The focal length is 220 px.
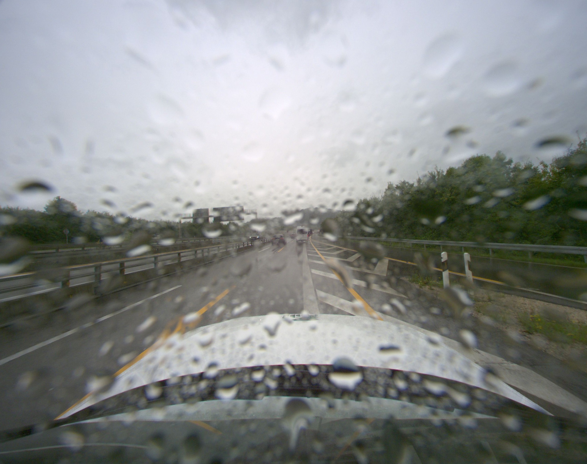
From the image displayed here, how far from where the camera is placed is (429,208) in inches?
918

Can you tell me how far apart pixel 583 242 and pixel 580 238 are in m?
1.33

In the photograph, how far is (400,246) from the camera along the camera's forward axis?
22.9 metres

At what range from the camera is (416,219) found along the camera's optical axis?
1007 inches

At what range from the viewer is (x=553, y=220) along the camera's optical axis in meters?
14.0

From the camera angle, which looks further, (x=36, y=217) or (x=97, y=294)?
(x=36, y=217)

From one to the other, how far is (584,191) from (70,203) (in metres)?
61.1

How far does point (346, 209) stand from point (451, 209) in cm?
3280

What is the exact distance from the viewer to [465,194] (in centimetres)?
1885

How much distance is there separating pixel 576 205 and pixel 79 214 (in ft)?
196

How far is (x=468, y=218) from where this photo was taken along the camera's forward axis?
63.2ft

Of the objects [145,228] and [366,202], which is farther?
[145,228]

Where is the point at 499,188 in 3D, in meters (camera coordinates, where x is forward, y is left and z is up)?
(19.91, -18.28, 3.81)

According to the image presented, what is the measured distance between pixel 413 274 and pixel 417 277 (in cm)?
15

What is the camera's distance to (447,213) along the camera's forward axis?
22.1m

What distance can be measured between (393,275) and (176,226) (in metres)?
71.1

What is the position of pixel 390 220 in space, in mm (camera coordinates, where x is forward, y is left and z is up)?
(32079, -13644, 1480)

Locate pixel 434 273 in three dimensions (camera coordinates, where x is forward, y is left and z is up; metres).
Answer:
(6.49, -4.06, -1.24)

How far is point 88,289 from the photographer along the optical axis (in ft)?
17.2

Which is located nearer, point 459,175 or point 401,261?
point 401,261

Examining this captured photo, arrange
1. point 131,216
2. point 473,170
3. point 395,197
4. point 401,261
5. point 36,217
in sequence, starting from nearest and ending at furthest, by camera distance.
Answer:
1. point 401,261
2. point 473,170
3. point 395,197
4. point 36,217
5. point 131,216

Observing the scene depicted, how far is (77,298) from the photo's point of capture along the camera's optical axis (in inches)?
198

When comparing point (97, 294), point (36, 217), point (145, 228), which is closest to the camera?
point (97, 294)
